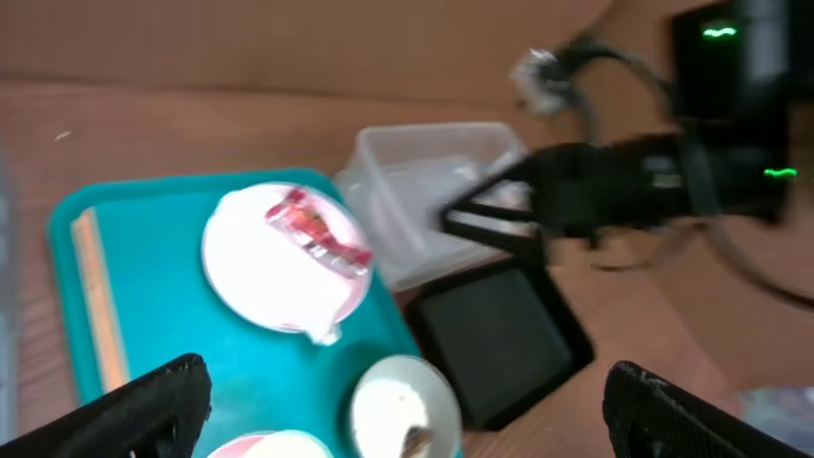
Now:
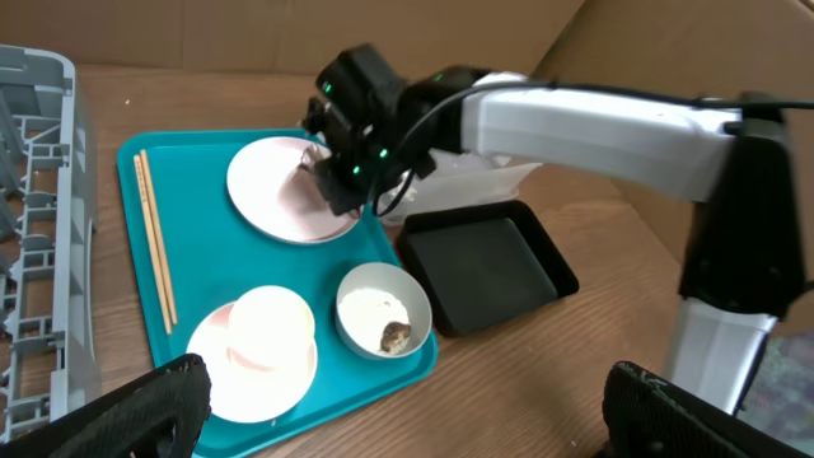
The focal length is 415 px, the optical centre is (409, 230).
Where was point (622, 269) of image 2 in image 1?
[625, 316]
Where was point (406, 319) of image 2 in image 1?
[426, 422]
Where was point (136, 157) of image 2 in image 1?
[79, 220]
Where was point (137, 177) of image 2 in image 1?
[82, 251]
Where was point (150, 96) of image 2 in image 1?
[95, 125]
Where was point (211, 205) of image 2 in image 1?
[184, 283]
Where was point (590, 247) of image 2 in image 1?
[595, 294]
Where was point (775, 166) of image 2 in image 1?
moved
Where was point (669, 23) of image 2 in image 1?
hidden
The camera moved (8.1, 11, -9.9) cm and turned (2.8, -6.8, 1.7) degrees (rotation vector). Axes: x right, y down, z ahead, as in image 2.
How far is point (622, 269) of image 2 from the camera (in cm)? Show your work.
Same point in image 1: (625, 316)
Lens distortion: small
Corrected for the turn = (625, 316) rotated by (-2.8, 6.8, -1.7) degrees = (698, 337)
Parallax in x = 698 - 622 = 76 px
Pixels from centre = 698 - 409 = 289 px
Depth = (focal length × move right - pixels from centre × move ahead) / parallax = (415 × 8.1 - 289 × (-9.9)) / 76 = (3361.5 - (-2861.1)) / 76 = 6222.6 / 76 = 81.9 cm
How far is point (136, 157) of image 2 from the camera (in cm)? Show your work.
Same point in image 1: (79, 220)
Lens distortion: small
Corrected for the turn = (79, 220) rotated by (-2.8, 6.8, -1.7) degrees = (153, 249)
Parallax in y = 249 - 157 = 92 px
Pixels from centre = 249 - 230 = 19 px
Depth = (focal length × move down - pixels from centre × move ahead) / parallax = (415 × 11 - 19 × (-9.9)) / 92 = (4565 - (-188.1)) / 92 = 4753.1 / 92 = 51.7 cm
